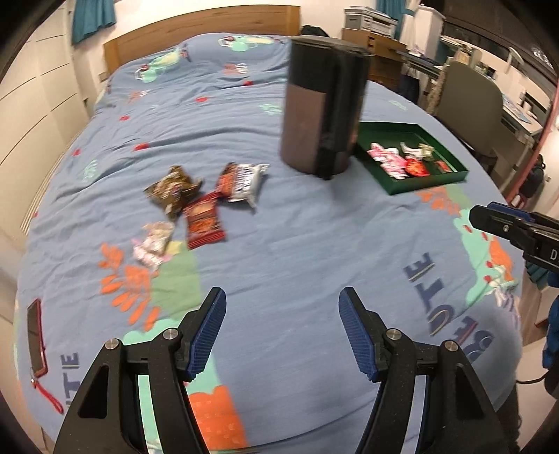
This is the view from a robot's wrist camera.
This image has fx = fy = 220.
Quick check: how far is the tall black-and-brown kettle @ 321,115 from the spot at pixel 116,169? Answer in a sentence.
The tall black-and-brown kettle @ 321,115 and the spot at pixel 116,169 are 448 millimetres apart.
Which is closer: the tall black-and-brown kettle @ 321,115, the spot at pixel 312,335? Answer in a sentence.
The tall black-and-brown kettle @ 321,115 and the spot at pixel 312,335 differ in depth, and the closer of them is the spot at pixel 312,335.
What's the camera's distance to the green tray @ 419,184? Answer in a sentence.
The green tray @ 419,184 sits 339 millimetres from the camera.
